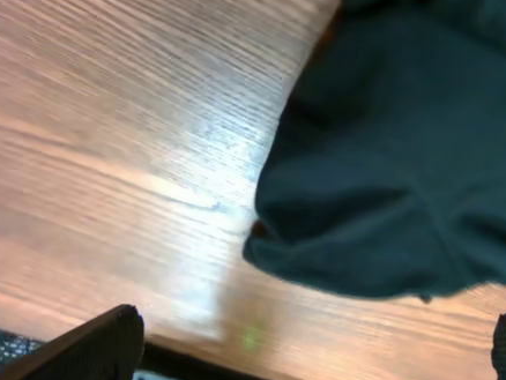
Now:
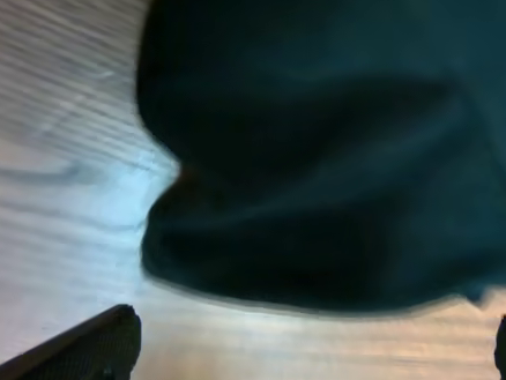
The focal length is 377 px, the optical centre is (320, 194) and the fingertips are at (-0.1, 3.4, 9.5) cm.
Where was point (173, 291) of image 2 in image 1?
[256, 267]
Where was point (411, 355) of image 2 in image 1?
[392, 324]
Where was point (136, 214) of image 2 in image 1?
[243, 227]
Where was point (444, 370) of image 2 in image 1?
[415, 337]
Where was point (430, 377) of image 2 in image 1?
[405, 339]
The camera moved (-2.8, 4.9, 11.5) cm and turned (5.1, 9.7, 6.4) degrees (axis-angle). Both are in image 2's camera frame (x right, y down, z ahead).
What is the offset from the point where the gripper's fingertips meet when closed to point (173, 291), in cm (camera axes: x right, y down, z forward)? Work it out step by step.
In image 1: (256, 267)
Lens distortion: small, but the parallax is too slight for a reliable depth
Depth by eye ≈ 15.6 cm
Right of the camera = (x - centre x) × depth / focal length = (173 - 320) × 15.6 / 377 = -6.1 cm
Down from the camera = (y - centre y) × depth / focal length = (291 - 194) × 15.6 / 377 = 4.0 cm
From the fingertips = (right, down, depth) - fingertips = (-6.1, 4.0, 15.6) - (-0.1, 3.4, 9.5) = (-6.0, 0.6, 6.1) cm
Would closing now pinch that exact spot? no
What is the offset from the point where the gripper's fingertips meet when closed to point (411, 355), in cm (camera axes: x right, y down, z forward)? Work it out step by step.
In image 1: (392, 324)
Lens distortion: small
With the camera's turn undone = (392, 324) rotated by (-5.1, -9.7, -6.4) degrees = (345, 354)
Shift in x = 345 - 411 = -66 px
Pixels from centre = 345 - 320 = 25 px
Depth = (focal length × move right - pixels from centre × move ahead) / shift = (377 × (-2.8) - 25 × 11.5) / (-66) = (-1055.6 - 287.5) / (-66) = -1343.1 / (-66) = 20.3 cm
Right of the camera = (x - centre x) × depth / focal length = (411 - 320) × 20.3 / 377 = 4.9 cm
Down from the camera = (y - centre y) × depth / focal length = (355 - 194) × 20.3 / 377 = 8.7 cm
From the fingertips = (right, down, depth) - fingertips = (4.9, 8.7, 20.3) - (-0.1, 3.4, 9.5) = (5.0, 5.3, 10.8) cm
Would closing now pinch that exact spot? no
